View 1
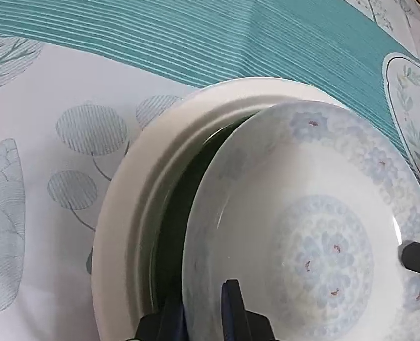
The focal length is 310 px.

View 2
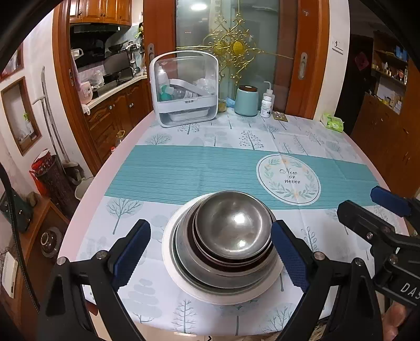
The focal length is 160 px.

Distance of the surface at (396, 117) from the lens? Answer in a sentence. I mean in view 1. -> The camera sees the surface at (396, 117) at a depth of 25.5 centimeters.
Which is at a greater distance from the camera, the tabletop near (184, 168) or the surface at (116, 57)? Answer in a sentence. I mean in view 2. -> Between the tabletop near (184, 168) and the surface at (116, 57), the object deeper in the scene is the surface at (116, 57).
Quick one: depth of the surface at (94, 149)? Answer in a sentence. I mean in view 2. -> Measured from the camera, the surface at (94, 149) is 111.4 centimeters away.
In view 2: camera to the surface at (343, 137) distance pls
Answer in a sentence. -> The surface at (343, 137) sits 64.5 centimeters from the camera.
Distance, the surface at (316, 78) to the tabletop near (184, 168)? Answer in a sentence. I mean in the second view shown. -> Measured in 3D, the distance from the surface at (316, 78) to the tabletop near (184, 168) is 83.0 centimeters.
